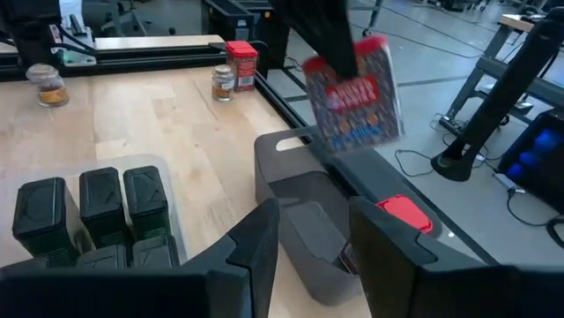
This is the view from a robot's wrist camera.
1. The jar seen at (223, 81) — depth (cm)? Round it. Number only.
52
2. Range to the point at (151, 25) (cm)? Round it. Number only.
293
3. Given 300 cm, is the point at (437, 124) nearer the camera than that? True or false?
true
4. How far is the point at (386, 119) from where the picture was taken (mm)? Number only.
226
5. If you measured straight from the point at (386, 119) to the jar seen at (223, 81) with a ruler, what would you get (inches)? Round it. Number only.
14
